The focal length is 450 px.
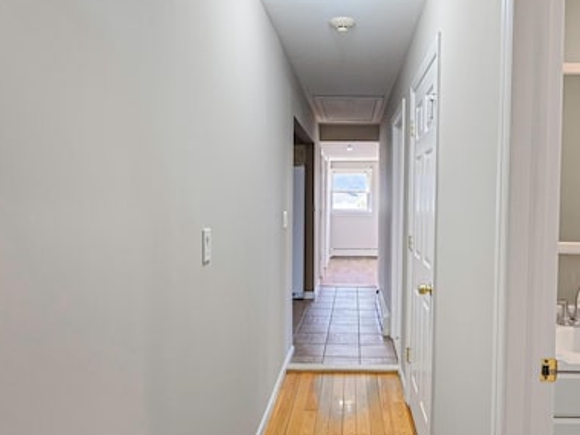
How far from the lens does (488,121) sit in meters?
1.18

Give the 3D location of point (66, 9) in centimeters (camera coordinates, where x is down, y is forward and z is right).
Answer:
(-36, 83, -38)

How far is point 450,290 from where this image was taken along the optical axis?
1677 millimetres

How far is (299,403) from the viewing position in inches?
116

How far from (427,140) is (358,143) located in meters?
4.82

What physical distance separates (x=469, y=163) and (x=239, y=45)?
1136 mm

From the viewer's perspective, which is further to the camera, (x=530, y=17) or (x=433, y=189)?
(x=433, y=189)

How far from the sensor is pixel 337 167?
10.3 meters

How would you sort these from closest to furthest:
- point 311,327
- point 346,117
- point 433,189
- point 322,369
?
1. point 433,189
2. point 322,369
3. point 311,327
4. point 346,117

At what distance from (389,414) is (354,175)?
7.99m

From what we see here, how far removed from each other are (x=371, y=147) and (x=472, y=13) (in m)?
6.97

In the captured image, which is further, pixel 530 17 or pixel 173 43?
pixel 173 43

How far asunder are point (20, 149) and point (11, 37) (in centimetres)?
16

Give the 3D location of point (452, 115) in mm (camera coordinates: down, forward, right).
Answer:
(-393, 1674, 628)

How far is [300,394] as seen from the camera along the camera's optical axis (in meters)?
3.08

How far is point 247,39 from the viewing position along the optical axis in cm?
211

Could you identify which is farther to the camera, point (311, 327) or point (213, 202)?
point (311, 327)

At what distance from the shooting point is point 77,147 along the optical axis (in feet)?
2.86

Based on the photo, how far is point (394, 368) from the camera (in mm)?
3381

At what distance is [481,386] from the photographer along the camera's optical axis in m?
1.24

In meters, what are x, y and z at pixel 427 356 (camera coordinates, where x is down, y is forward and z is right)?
(0.69, 2.20, 0.69)

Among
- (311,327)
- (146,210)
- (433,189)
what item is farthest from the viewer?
(311,327)

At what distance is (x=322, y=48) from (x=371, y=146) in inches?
203
